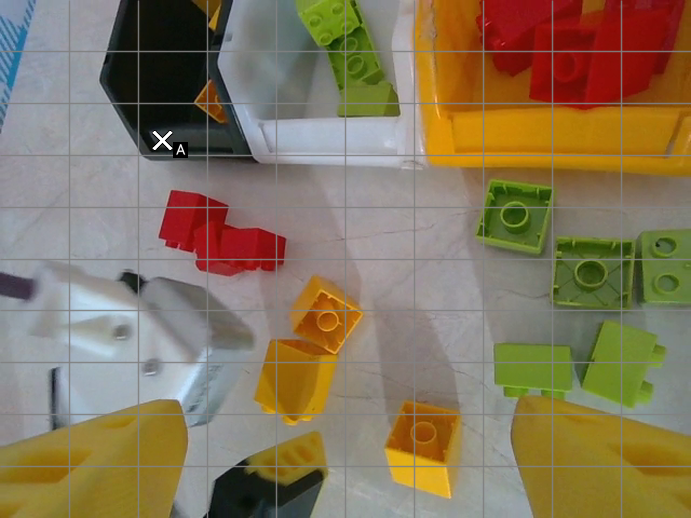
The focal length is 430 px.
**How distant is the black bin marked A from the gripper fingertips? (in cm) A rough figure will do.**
30 cm

